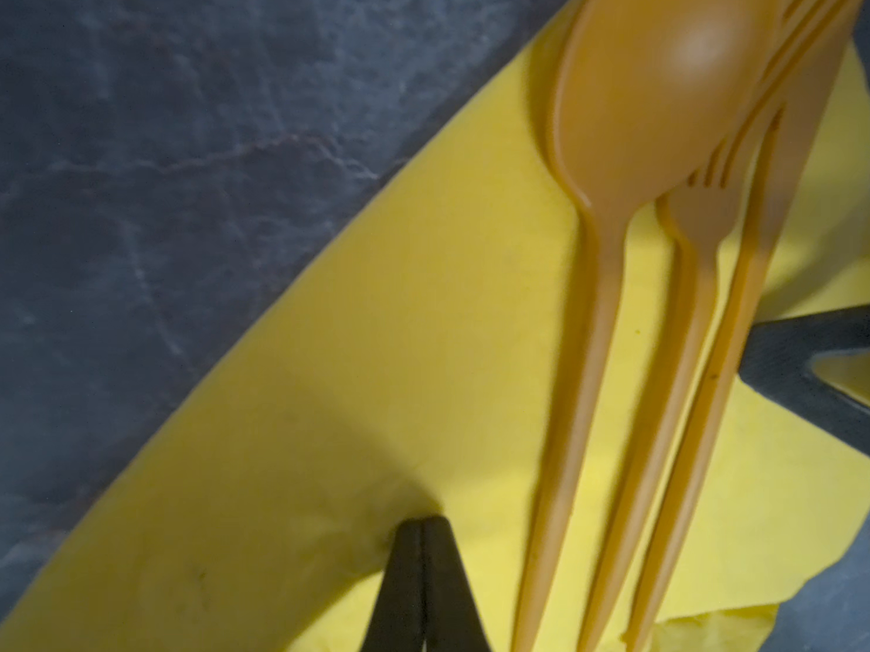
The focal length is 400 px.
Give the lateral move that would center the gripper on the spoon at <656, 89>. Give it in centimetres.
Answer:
right: 4.6 centimetres
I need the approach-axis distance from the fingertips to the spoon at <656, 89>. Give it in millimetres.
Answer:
21 millimetres
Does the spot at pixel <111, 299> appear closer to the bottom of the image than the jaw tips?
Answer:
no
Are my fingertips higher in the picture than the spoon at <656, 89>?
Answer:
no
